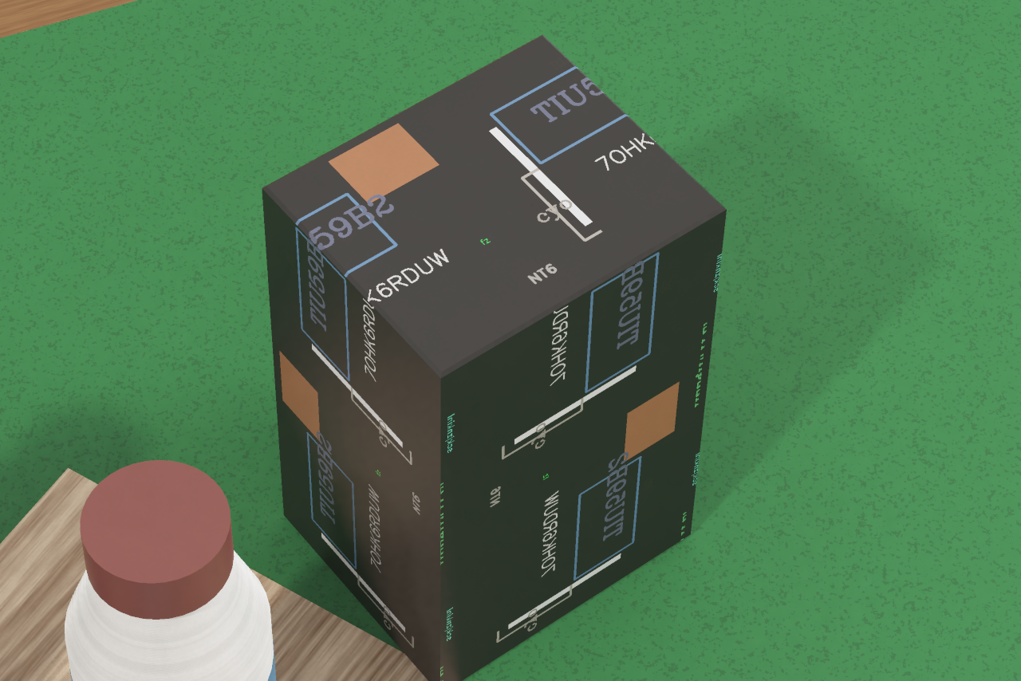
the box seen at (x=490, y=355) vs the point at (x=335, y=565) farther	point at (x=335, y=565)
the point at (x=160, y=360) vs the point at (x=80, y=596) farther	point at (x=160, y=360)
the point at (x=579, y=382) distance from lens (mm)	686
